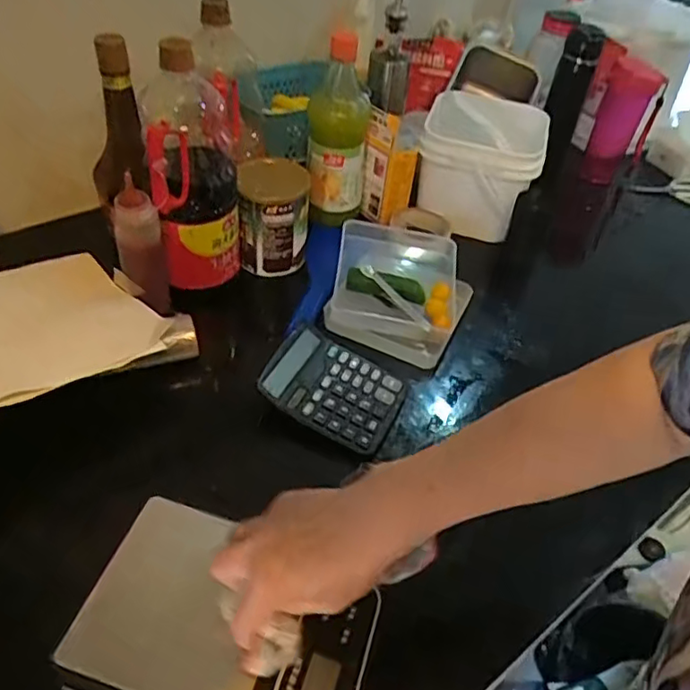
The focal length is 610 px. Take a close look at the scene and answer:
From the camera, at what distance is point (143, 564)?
0.462 metres

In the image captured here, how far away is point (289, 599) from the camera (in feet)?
1.237

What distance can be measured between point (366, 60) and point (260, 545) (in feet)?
2.807

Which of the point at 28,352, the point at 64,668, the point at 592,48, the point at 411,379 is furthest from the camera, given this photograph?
the point at 592,48

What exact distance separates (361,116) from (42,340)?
1.623ft

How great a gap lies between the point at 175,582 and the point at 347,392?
0.904 ft

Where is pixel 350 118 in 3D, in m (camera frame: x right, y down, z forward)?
(0.008, -0.306, 0.820)

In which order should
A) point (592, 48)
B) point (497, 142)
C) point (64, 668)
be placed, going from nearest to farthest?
point (64, 668)
point (497, 142)
point (592, 48)

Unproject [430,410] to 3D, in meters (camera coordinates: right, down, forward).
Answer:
(0.096, 0.074, 0.683)

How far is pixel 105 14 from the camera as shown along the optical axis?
0.738m

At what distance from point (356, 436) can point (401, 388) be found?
0.301ft

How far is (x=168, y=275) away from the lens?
2.367 feet

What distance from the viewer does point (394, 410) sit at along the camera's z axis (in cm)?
66.8

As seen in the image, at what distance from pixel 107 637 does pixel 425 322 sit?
1.569ft

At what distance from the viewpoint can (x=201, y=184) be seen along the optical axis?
0.686m

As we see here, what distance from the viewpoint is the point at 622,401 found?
0.372m

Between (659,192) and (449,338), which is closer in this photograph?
(449,338)

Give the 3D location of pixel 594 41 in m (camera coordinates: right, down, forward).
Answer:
(0.441, -0.536, 1.073)

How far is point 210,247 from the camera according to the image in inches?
28.45

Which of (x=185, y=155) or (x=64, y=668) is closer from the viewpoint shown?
(x=64, y=668)

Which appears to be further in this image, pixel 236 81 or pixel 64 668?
pixel 236 81

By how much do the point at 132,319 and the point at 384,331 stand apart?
0.968 ft

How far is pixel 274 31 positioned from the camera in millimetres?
1159
